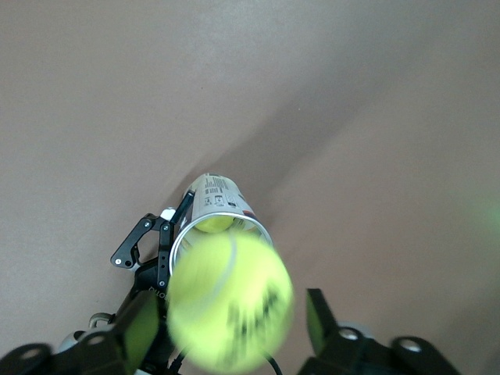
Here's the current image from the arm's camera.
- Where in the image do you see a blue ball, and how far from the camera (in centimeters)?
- I'd need a view that shows the blue ball, and this one doesn't.
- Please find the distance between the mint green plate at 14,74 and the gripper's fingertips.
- I can't answer that: there isn't a mint green plate in the photo.
